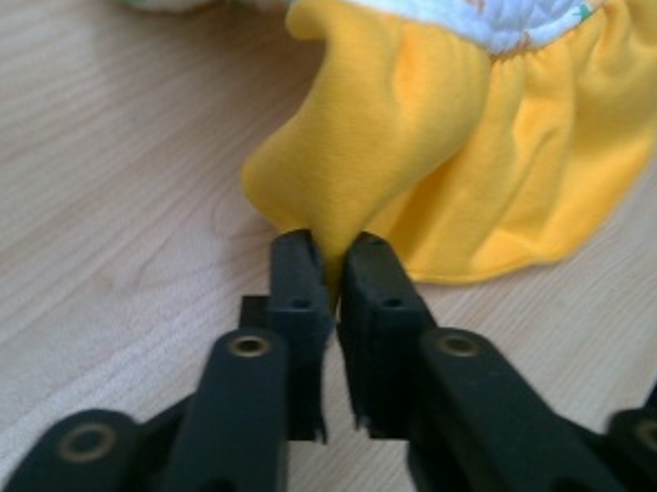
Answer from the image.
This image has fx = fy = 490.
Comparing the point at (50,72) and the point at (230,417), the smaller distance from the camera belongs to the point at (230,417).
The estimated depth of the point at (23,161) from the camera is 139 millimetres.
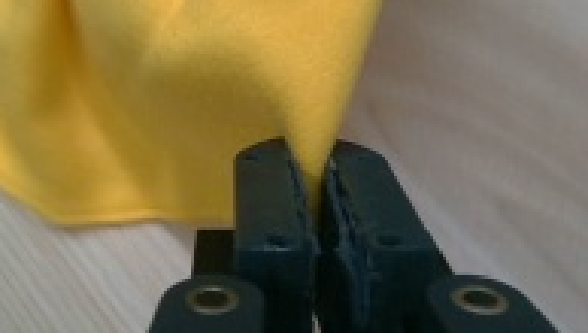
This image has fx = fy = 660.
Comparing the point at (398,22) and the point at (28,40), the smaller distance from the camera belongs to the point at (28,40).
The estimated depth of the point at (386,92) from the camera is 163 millimetres.
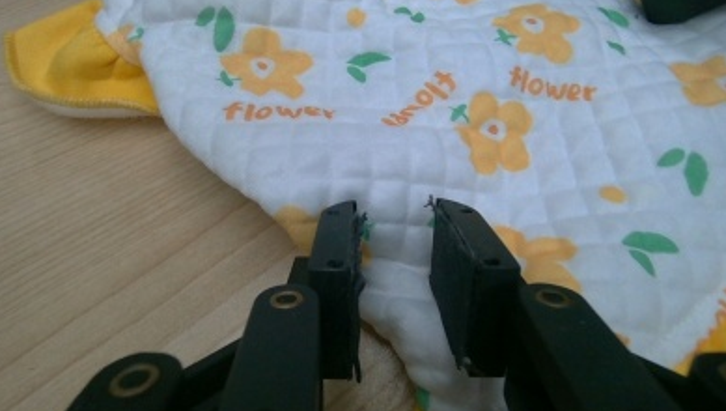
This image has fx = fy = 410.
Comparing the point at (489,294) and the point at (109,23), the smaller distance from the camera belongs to the point at (489,294).
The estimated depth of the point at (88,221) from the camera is 119 millimetres.
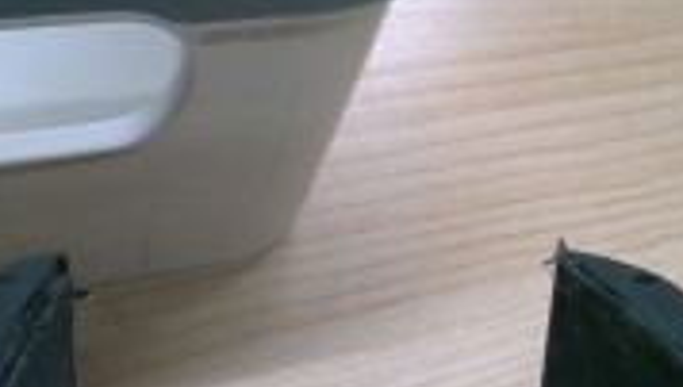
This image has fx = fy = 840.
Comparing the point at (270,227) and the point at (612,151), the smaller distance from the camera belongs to the point at (270,227).
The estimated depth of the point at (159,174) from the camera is 148 millimetres.
